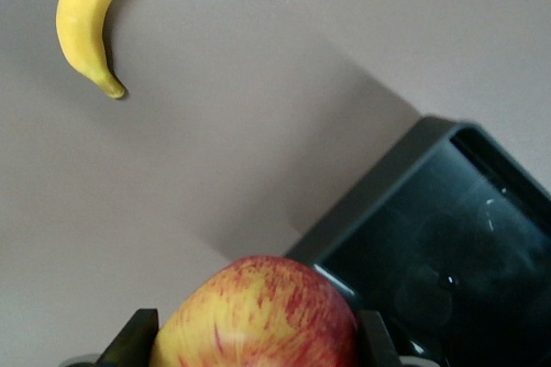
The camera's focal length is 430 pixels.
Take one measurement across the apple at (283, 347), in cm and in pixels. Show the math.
Physical size ≈ 6.4 cm
Edges: (153, 347), (355, 347)
Apparent size = 355 − 153 = 202 px
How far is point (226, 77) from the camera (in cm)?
43.5
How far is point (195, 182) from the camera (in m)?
0.47
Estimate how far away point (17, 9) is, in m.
0.42
